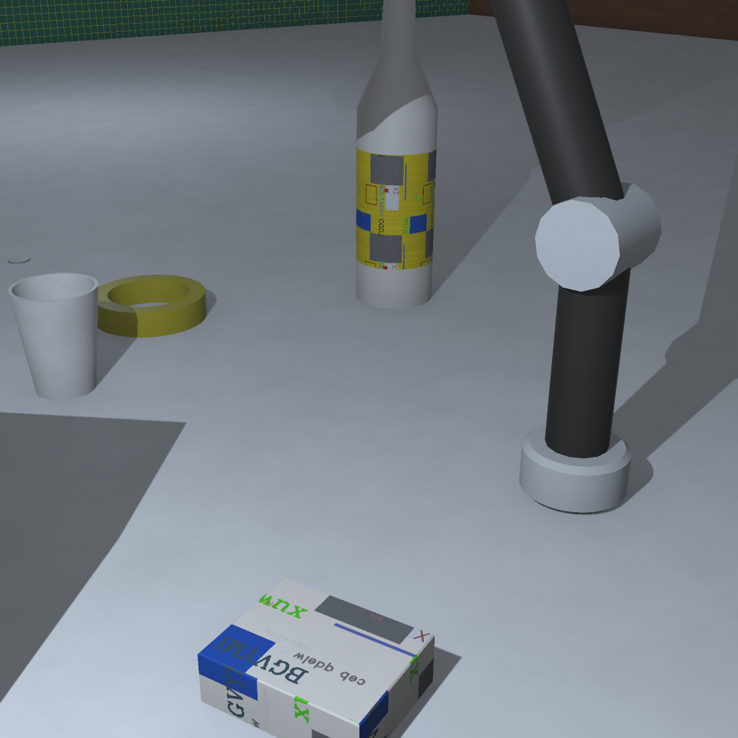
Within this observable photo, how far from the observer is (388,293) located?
965 millimetres

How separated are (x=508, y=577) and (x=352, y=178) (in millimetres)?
982

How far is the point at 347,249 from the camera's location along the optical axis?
1147mm

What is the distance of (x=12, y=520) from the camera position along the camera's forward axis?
62.4 centimetres

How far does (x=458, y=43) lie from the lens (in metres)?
3.097

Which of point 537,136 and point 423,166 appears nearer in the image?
point 537,136

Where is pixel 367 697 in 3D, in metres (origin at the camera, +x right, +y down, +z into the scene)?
(-0.001, 0.146, 0.442)

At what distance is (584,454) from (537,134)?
7.91 inches

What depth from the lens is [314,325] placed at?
0.928 m

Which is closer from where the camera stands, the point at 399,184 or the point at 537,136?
the point at 537,136

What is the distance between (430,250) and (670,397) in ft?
0.944

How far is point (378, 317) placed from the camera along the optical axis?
949 mm

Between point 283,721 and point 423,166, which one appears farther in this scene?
point 423,166

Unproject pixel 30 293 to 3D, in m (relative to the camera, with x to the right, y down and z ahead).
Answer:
(-0.268, -0.060, 0.786)

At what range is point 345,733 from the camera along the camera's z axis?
17.05 inches

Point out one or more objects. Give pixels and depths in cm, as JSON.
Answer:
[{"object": "coin", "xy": [18, 260], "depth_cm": 109.3}]

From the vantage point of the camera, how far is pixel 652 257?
3.701 feet

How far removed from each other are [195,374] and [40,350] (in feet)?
0.418
